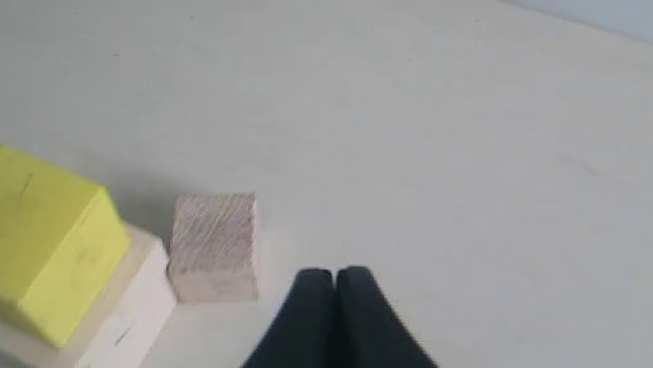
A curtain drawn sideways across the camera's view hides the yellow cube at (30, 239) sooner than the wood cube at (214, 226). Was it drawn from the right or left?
Left
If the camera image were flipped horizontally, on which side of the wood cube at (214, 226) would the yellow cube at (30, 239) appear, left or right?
Right
